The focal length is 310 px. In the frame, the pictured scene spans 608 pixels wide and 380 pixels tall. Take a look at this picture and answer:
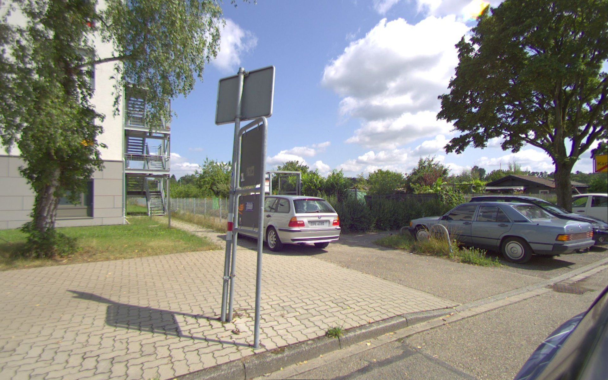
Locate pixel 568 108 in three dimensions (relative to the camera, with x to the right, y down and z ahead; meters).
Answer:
(10.04, -2.82, 11.76)

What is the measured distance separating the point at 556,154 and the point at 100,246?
1504cm

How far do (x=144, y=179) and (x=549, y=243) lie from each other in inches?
941

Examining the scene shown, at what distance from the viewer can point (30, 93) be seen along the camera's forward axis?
17.1ft

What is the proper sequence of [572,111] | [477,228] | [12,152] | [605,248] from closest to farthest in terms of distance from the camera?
[12,152] → [477,228] → [605,248] → [572,111]

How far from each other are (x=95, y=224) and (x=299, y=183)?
10.1 meters

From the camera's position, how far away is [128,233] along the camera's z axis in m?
11.3

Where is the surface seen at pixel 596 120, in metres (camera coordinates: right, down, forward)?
(11.74, -2.50, 12.43)

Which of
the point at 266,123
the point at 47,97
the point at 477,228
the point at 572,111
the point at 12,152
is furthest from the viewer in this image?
the point at 572,111

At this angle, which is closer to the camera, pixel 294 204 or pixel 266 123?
pixel 266 123

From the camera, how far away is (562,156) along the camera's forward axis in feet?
36.6

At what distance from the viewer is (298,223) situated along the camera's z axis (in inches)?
296

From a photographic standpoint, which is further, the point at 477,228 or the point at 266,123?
the point at 477,228

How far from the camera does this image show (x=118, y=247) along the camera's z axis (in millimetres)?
7960

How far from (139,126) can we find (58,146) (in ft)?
55.3

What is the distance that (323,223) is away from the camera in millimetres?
7962

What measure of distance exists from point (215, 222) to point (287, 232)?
7023 millimetres

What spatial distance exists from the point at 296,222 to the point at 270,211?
107 centimetres

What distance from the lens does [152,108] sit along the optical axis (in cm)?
673

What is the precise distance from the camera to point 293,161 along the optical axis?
30.3 m

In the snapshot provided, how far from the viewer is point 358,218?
1204 centimetres

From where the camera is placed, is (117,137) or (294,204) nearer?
(294,204)

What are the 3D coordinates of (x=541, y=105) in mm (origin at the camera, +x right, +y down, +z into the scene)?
(10116, -3268, 13161)
